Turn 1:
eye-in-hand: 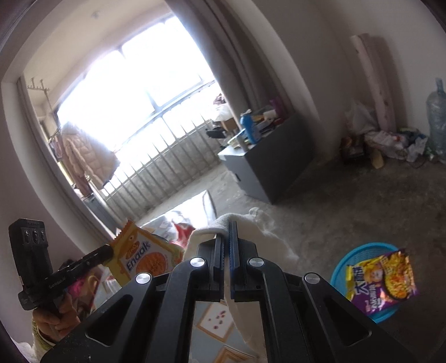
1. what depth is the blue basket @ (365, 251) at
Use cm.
38
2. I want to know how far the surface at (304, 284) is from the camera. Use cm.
6
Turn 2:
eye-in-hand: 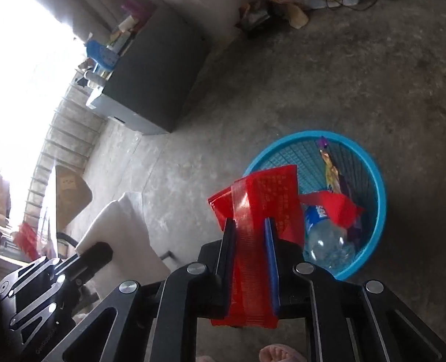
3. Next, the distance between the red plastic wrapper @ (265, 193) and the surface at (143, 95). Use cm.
95
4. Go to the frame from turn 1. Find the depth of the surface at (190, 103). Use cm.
218
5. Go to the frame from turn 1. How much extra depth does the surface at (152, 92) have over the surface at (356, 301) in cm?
186
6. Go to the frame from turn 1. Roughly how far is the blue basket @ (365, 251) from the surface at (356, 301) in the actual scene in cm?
18
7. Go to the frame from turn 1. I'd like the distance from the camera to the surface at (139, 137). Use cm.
219
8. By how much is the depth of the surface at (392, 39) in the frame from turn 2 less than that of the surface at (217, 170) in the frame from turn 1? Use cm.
184
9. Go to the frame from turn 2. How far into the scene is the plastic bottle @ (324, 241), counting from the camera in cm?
28
